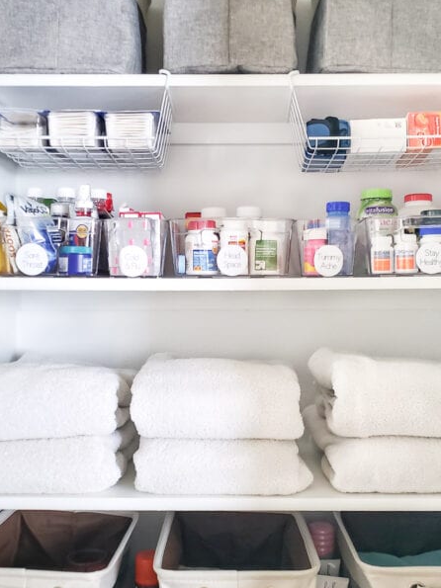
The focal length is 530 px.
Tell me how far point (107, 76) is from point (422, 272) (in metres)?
0.73

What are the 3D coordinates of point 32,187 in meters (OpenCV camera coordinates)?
(-0.47, -0.27, 1.34)

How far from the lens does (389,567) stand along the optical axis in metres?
0.97

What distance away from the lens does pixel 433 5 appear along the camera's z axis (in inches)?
40.9

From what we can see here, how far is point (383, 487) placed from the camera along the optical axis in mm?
976

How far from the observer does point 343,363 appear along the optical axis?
1018mm

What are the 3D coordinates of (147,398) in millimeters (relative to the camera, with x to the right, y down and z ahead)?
(-135, 196, 996)

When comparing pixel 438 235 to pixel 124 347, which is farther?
pixel 124 347

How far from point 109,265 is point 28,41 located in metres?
0.46

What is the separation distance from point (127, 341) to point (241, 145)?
0.56 meters

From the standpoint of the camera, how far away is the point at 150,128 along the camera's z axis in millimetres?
1056

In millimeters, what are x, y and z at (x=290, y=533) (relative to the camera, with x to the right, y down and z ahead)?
(156, 535, 1178)

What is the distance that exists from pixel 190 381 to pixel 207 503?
223 mm

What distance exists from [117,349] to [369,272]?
0.65m

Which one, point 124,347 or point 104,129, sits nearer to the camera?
point 104,129

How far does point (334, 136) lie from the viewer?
3.40 ft

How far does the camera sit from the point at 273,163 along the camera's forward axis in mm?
1305

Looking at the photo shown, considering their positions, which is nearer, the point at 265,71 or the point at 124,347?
the point at 265,71

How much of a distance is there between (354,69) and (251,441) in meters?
0.76

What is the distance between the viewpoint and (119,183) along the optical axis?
1324 mm

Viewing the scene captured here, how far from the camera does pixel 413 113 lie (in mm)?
1062
